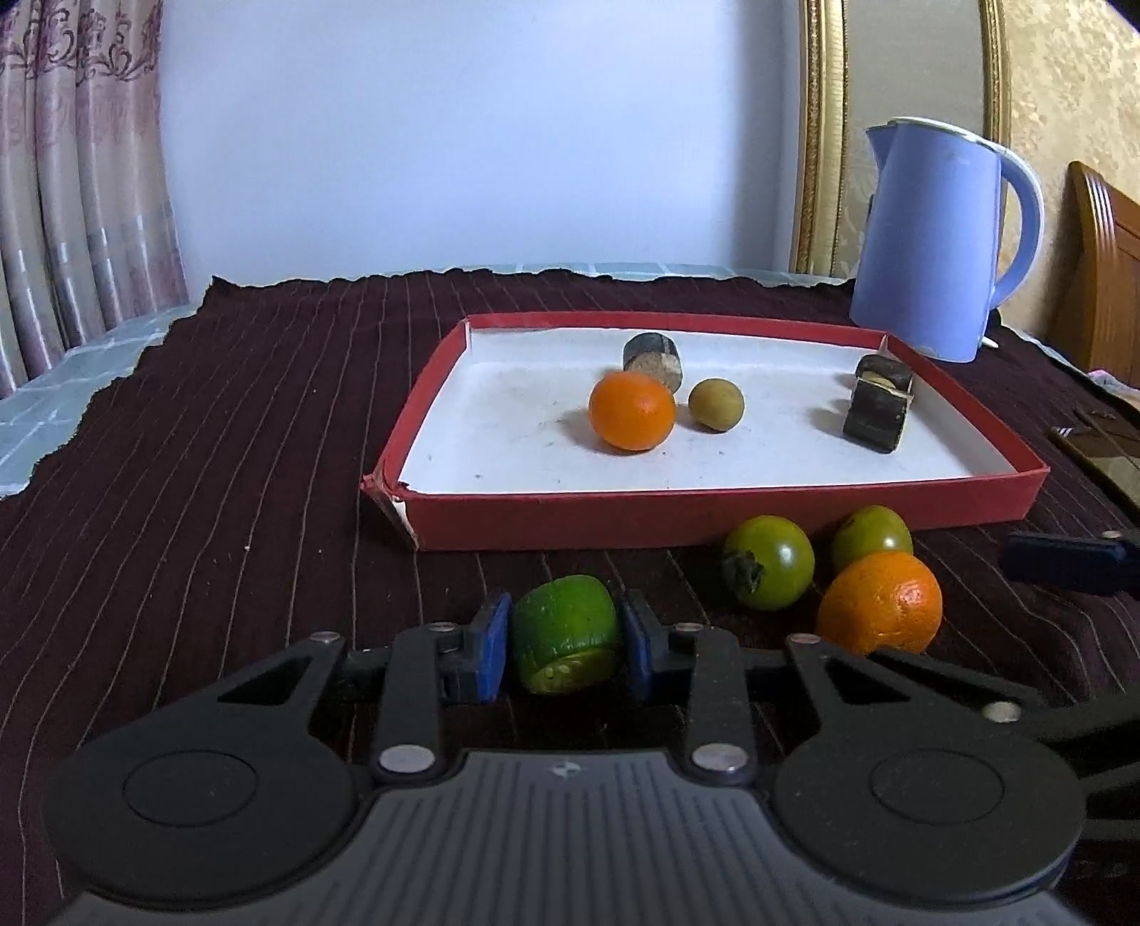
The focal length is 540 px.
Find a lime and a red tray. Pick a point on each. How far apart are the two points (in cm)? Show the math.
Lime: at (565, 635), depth ≈ 12.8 cm
Red tray: at (713, 510), depth ≈ 18.9 cm
Difference in the image plane ≈ 6.0 cm
Depth difference = 18.9 - 12.8 = 6.1 cm
Straight-line distance = √(difference in the image plane² + depth difference²) = √(6.0² + 6.1²) = 8.6 cm
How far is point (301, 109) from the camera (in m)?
0.721
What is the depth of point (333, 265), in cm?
89.6
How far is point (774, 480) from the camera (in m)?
0.245
